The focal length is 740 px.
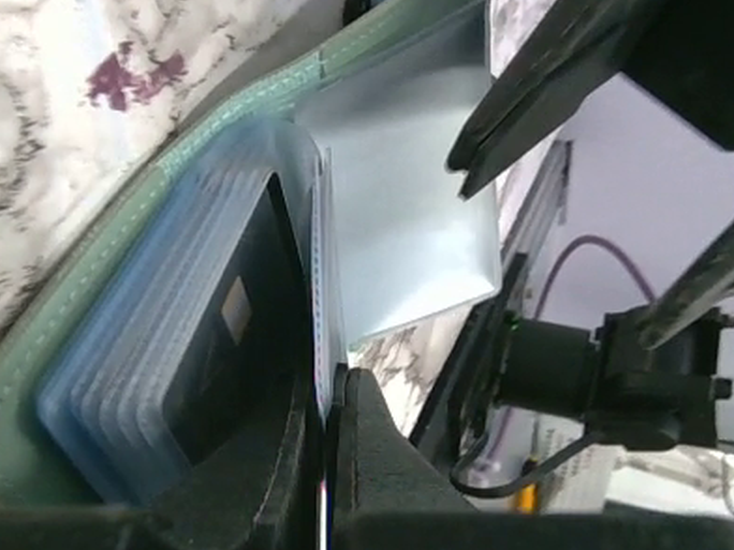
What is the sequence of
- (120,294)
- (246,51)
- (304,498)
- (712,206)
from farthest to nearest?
(712,206) > (246,51) > (120,294) > (304,498)

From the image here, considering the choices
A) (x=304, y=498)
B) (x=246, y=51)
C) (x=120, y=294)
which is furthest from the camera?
(x=246, y=51)

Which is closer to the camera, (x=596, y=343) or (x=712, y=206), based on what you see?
(x=596, y=343)

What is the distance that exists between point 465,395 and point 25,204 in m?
0.347

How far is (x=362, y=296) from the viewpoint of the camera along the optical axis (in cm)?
19.0

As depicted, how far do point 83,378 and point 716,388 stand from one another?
1.296 ft

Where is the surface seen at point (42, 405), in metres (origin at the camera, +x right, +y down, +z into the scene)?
(-0.046, 0.018, 0.103)

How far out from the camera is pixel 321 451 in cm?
11.9

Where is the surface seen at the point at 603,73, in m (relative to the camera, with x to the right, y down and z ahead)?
(0.058, -0.049, 0.180)

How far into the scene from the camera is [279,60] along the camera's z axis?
6.59 inches

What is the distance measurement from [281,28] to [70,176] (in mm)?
72

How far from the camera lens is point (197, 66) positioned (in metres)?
0.138

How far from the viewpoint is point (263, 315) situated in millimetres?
137

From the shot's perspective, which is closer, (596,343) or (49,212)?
(49,212)

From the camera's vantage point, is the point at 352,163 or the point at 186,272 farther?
the point at 352,163

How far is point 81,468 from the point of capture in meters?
0.109

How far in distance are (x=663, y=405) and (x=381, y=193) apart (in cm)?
32.4

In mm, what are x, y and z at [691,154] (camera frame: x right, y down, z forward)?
(306, -114, 692)

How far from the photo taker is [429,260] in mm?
190

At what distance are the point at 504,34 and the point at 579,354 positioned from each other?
0.207 m

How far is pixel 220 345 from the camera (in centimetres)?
12.2

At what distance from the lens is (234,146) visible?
0.141 meters
